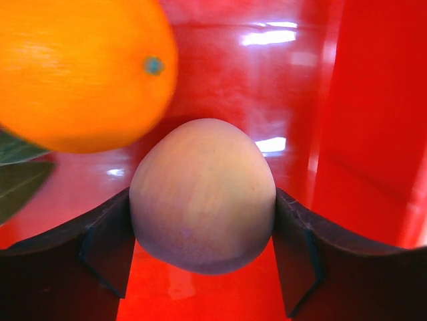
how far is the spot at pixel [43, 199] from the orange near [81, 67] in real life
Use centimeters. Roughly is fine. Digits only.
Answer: 12
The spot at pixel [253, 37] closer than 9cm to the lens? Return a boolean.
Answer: False
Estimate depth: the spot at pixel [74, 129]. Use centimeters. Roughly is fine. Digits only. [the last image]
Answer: 9
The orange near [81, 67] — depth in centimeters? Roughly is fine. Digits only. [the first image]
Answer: 8
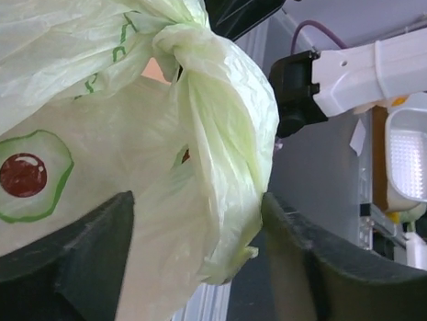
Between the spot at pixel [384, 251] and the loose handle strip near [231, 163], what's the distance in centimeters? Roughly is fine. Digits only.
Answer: 98
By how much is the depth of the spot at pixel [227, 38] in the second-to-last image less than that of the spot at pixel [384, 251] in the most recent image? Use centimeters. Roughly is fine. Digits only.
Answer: 82
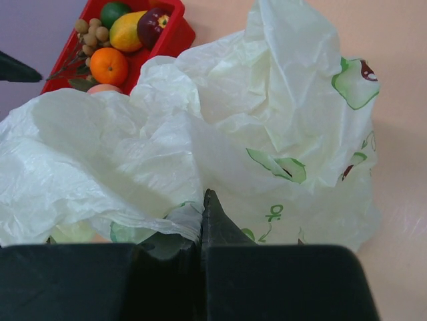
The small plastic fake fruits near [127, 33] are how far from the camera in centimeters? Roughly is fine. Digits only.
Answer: 52
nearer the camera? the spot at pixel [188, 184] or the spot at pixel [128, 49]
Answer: spot at pixel [188, 184]
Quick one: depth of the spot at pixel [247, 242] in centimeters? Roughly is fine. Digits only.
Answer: 8
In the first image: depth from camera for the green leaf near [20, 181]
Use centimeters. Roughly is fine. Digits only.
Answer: 14
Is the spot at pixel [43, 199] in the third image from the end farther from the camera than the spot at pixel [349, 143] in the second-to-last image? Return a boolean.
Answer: False
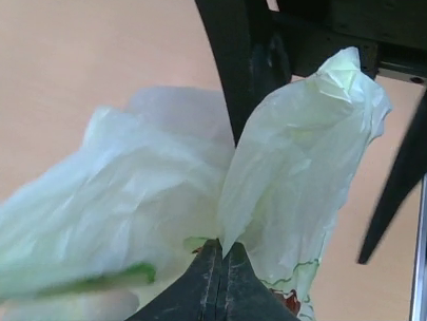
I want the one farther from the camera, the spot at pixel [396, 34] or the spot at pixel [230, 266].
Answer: spot at pixel [396, 34]
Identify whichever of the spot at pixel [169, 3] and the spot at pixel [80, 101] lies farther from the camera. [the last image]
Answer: spot at pixel [169, 3]
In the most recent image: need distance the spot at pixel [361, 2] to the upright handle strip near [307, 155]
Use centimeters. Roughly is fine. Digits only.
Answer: 5
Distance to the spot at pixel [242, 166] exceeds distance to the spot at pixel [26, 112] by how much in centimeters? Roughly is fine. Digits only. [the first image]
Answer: 3
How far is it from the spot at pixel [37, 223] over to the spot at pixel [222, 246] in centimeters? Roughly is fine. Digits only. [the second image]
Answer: 11
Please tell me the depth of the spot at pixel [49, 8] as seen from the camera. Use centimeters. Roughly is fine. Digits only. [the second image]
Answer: 15
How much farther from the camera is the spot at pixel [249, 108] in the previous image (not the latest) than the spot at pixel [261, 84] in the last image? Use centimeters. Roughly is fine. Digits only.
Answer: 3
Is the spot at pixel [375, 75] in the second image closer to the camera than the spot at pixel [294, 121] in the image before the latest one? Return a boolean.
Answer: False
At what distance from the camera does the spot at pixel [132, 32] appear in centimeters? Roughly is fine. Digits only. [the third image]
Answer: 52
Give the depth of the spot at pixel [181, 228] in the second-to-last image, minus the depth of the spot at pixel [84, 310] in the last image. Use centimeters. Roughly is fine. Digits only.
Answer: -22
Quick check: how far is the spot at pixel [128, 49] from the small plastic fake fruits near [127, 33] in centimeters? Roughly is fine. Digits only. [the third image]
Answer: 3
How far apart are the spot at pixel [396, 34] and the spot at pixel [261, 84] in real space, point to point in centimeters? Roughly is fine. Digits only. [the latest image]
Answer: 5
